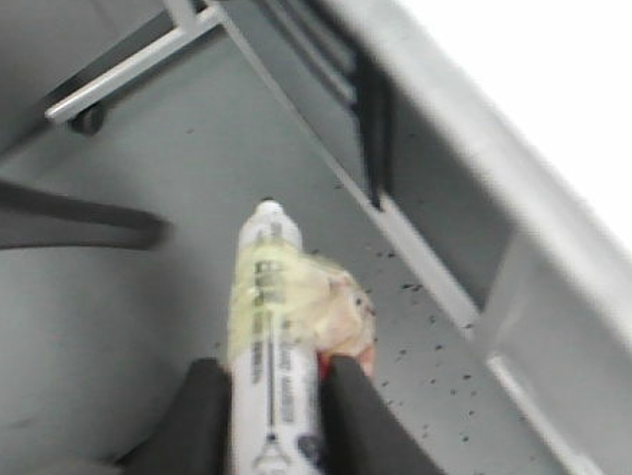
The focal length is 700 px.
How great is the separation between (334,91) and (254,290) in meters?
0.44

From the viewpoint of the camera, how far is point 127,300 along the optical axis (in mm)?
1196

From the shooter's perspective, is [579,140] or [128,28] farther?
[128,28]

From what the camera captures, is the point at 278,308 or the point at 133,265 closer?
the point at 278,308

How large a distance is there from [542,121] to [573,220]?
34 millimetres

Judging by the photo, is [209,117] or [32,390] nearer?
[32,390]

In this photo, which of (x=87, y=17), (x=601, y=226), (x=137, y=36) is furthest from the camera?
(x=137, y=36)

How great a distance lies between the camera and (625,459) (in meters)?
0.49

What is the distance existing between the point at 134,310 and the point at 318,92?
0.71m

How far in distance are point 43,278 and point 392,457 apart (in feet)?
4.10

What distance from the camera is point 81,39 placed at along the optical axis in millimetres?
1182

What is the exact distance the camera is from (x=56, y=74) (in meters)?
1.21

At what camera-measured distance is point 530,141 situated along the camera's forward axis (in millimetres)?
238

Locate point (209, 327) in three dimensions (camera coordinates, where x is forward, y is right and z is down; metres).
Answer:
(1.159, -0.176, 0.149)

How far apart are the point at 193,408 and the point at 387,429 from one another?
0.085ft

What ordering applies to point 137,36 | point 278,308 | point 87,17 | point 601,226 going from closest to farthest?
1. point 278,308
2. point 601,226
3. point 87,17
4. point 137,36

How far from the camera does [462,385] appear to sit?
1.02 metres

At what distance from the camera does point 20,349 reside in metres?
1.19

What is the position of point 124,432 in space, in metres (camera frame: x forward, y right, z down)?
(1.124, -0.306, 0.312)

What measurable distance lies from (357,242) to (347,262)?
3.8 centimetres

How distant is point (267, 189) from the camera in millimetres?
1225

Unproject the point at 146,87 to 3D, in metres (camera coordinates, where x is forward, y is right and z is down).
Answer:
(1.333, -0.326, -0.289)

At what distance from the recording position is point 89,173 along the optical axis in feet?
4.20
